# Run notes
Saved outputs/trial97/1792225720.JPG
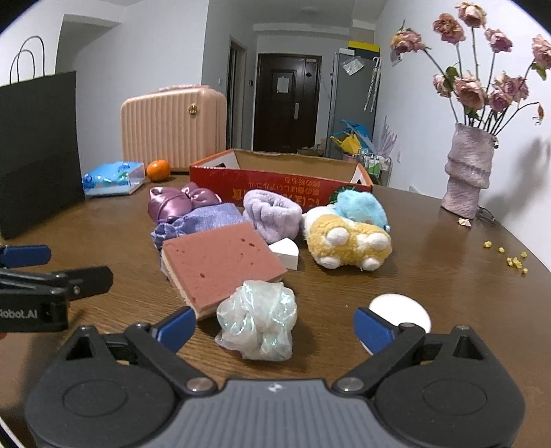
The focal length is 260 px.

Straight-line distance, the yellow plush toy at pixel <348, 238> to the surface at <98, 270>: 24.4 cm.
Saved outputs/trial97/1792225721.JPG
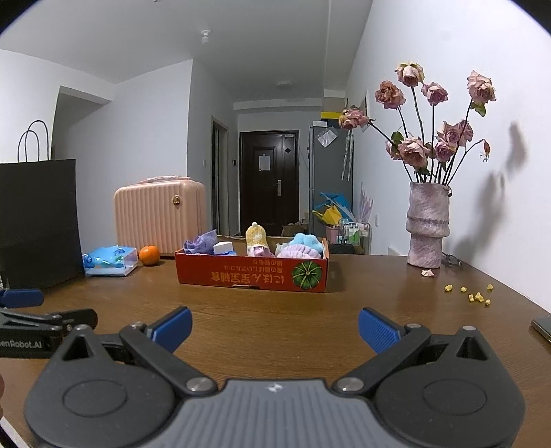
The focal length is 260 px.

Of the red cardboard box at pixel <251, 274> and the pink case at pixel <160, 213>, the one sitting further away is the pink case.
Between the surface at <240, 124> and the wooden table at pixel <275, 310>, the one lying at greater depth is the surface at <240, 124>.
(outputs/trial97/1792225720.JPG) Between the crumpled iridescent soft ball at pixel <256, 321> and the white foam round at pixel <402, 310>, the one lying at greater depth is the white foam round.
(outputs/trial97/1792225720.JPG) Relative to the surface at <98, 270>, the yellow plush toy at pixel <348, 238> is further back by 14.1 cm.
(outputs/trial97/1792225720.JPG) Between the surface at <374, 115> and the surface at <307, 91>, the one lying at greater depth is the surface at <307, 91>.
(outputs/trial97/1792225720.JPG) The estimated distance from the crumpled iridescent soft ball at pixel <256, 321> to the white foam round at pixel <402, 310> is 12.5 cm.
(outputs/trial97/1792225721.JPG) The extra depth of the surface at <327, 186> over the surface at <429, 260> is 254.0 cm.
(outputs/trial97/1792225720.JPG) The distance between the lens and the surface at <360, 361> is 19.2 cm.
